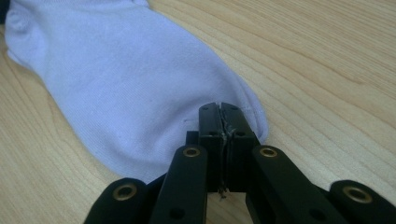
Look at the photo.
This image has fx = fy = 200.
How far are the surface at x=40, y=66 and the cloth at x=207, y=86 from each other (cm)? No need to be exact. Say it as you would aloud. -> ten centimetres
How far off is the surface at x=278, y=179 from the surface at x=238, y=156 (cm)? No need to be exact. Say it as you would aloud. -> two centimetres
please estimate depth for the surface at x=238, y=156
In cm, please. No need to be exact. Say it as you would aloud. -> seven centimetres
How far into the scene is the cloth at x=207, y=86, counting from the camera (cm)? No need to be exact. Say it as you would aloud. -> ten centimetres
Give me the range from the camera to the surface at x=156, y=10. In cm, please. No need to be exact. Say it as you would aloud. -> fifteen centimetres
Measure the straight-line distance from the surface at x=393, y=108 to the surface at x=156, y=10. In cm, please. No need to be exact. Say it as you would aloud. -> seventeen centimetres
